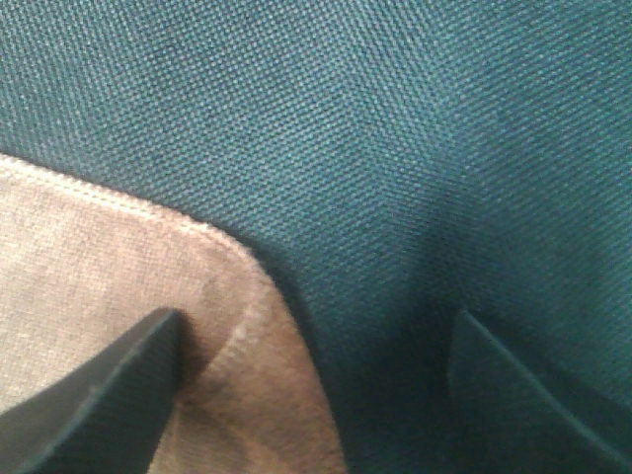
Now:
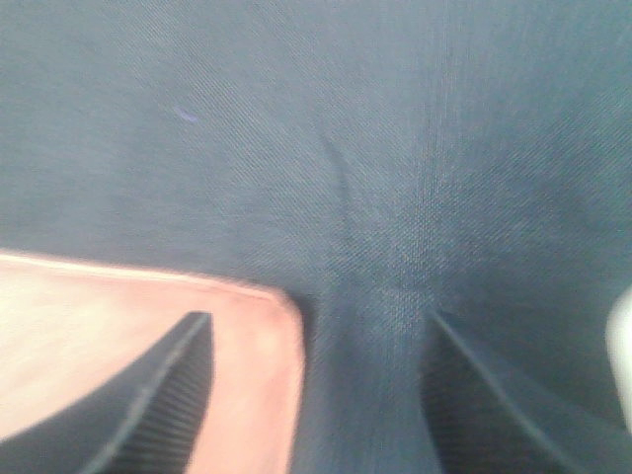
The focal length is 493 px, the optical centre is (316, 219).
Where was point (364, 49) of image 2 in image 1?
out of view
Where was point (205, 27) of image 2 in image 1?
out of view
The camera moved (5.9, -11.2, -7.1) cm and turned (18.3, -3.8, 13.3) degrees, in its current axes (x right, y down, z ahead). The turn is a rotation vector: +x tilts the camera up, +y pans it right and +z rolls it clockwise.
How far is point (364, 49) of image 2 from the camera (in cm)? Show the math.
In image 1: out of view, so can't triangulate
Depth ≈ 25.4 cm
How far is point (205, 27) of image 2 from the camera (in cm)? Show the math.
In image 1: out of view, so can't triangulate
Depth ≈ 26.5 cm
